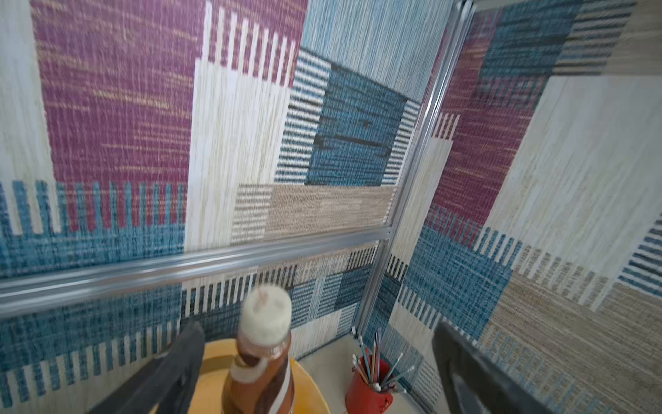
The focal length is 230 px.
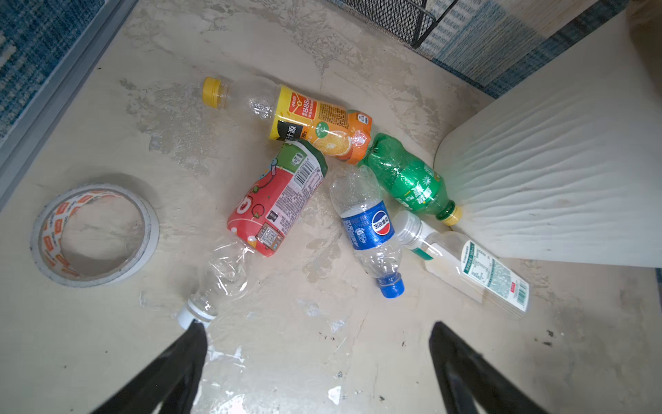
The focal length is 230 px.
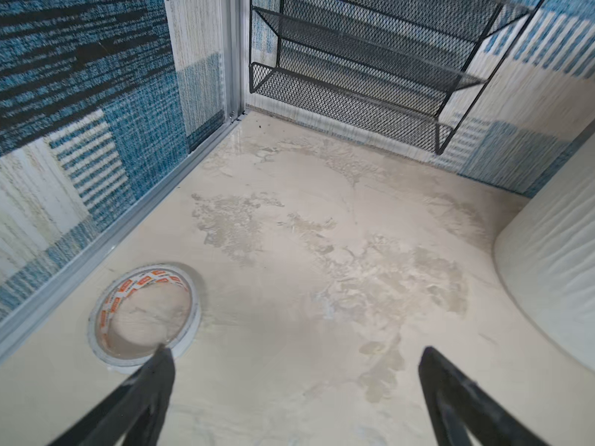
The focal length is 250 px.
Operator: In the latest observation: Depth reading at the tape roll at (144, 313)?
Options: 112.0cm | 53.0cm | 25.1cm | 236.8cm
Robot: 25.1cm
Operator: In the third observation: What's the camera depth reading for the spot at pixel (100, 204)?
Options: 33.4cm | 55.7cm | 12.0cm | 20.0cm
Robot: 33.4cm
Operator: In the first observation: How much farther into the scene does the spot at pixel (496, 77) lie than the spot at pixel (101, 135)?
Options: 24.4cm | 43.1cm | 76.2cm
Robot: 24.4cm
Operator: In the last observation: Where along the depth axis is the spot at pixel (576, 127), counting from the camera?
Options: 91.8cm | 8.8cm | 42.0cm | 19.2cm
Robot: 42.0cm
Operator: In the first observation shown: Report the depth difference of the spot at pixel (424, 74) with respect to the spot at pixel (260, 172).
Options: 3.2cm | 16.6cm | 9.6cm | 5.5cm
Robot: 16.6cm
